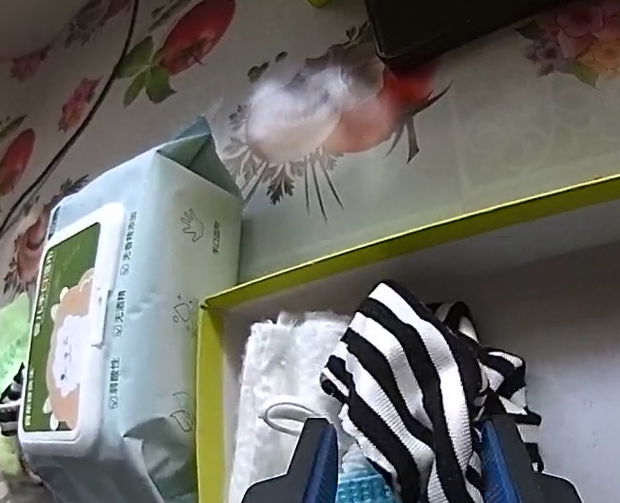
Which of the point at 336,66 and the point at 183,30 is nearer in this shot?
the point at 336,66

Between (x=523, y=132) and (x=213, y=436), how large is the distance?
0.512 ft

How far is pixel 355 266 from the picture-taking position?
0.571ft

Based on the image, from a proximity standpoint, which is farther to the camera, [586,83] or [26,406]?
[26,406]

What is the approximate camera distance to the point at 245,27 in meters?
0.316

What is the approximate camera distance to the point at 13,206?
0.424 meters

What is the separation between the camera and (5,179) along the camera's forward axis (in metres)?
0.476

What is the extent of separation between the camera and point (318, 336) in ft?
0.574

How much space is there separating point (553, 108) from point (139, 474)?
0.194 meters

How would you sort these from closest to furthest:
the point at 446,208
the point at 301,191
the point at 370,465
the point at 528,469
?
the point at 528,469 → the point at 370,465 → the point at 446,208 → the point at 301,191

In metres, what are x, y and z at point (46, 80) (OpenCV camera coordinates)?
(-0.275, -0.176, 0.503)

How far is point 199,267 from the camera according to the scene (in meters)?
0.214

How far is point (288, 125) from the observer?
259 millimetres

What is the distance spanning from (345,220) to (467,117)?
63 millimetres

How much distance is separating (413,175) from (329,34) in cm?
10.6

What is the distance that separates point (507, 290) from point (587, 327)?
0.094ft

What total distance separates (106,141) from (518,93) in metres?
0.282

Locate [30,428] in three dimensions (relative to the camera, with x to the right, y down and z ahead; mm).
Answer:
(-114, 67, 193)

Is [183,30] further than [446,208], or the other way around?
[183,30]

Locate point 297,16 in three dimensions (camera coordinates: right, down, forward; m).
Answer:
(-0.011, -0.131, 0.290)

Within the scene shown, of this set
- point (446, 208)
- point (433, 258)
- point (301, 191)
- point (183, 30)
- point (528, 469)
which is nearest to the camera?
point (528, 469)

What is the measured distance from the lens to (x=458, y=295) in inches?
6.93

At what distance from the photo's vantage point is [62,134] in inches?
16.66
